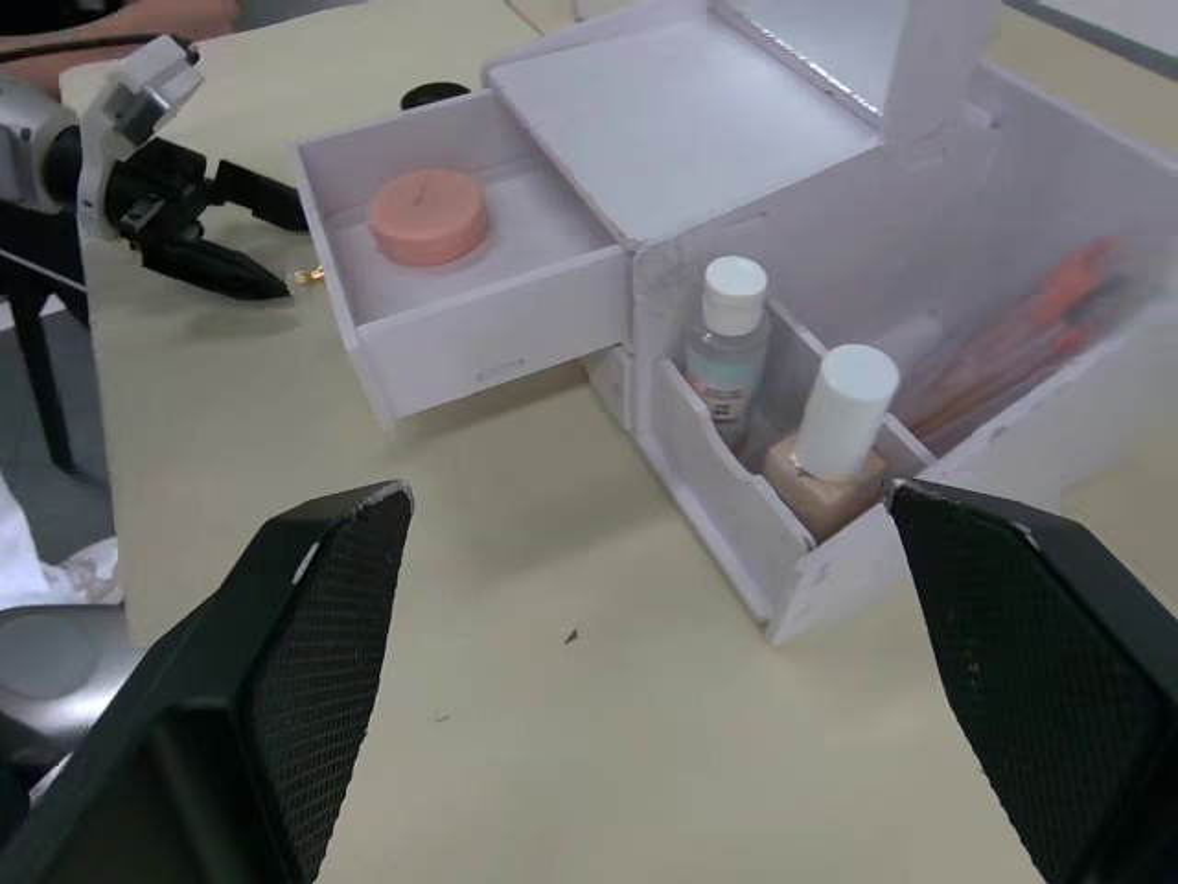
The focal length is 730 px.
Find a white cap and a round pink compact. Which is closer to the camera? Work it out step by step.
White cap: at (733, 280), depth ≈ 25.7 cm
Round pink compact: at (427, 220), depth ≈ 32.3 cm
Compare the depths: 25.7 < 32.3
Answer: white cap
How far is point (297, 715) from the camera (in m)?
0.067
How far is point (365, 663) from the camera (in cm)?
8.4
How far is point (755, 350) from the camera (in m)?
0.271
